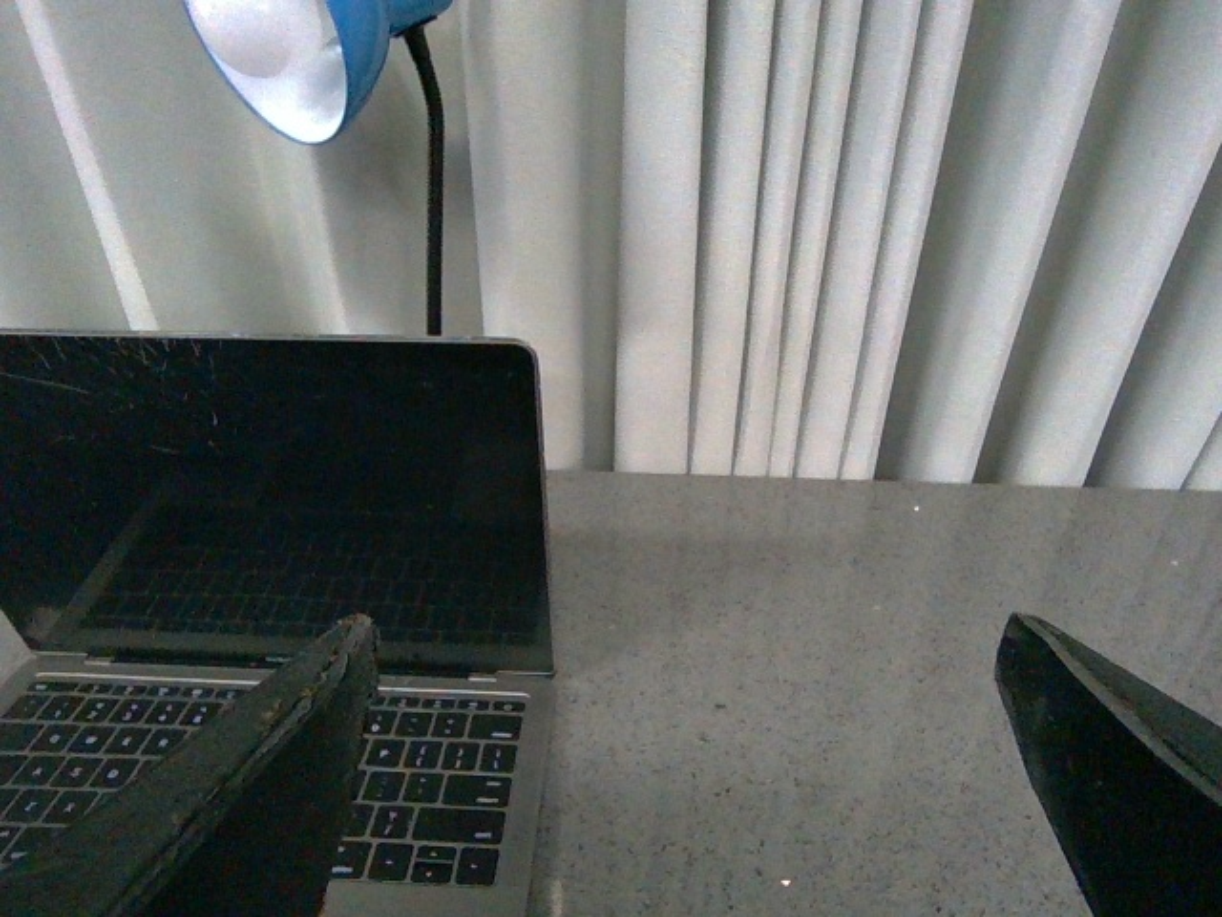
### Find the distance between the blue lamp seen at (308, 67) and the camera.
0.365 m

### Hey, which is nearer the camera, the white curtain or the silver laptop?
the silver laptop

